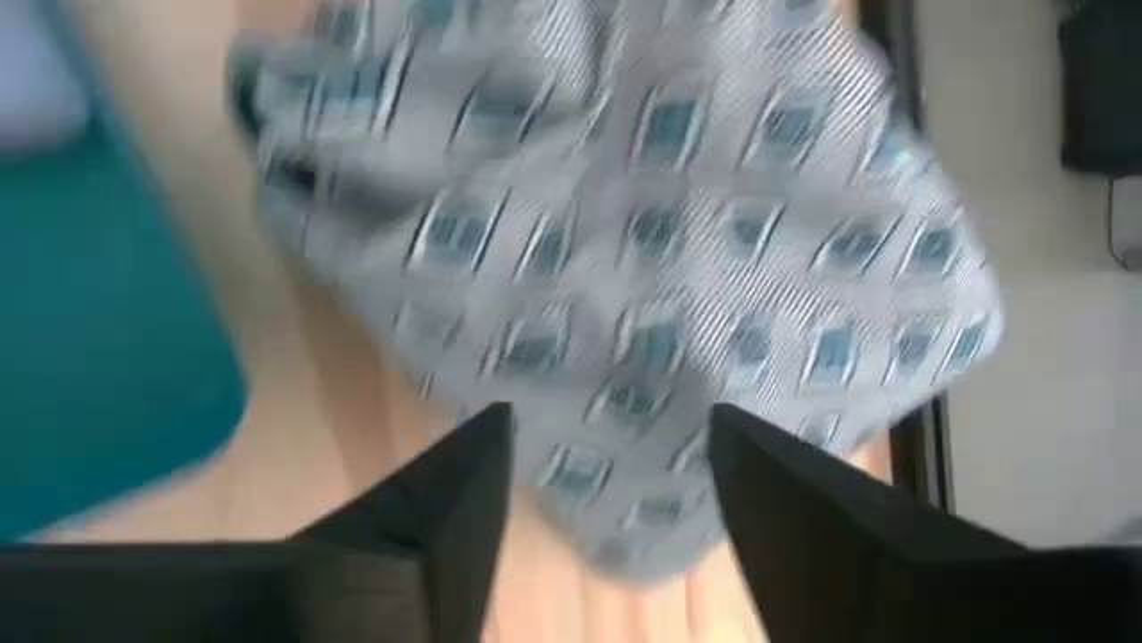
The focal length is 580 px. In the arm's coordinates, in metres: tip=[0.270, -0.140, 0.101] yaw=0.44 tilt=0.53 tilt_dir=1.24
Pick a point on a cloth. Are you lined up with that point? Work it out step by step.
Cloth: at (661, 233)
Spot straight below the gripper: (524, 393)
Error right in the image ≈ 0.028 m
Error up in the image ≈ 0.043 m
Image right, in the arm's axes = (cos(yaw), sin(yaw)) = (cos(0.44), sin(0.44)) = (0.905, 0.426)
Image up, in the arm's axes = (-sin(yaw), cos(yaw)) = (-0.426, 0.905)
Move = error right × image right + error up × image up = 0.028 × (0.905, 0.426) + 0.043 × (-0.426, 0.905) = (0.007, 0.051) m
Target = tip + move = (0.270, -0.140) + (0.007, 0.051) = (0.277, -0.089) m
Length of the move = √(0.007² + 0.051²) = 0.051 m
Lined up (within 0.02 m)? 0.051 ≥ 0.02, so no
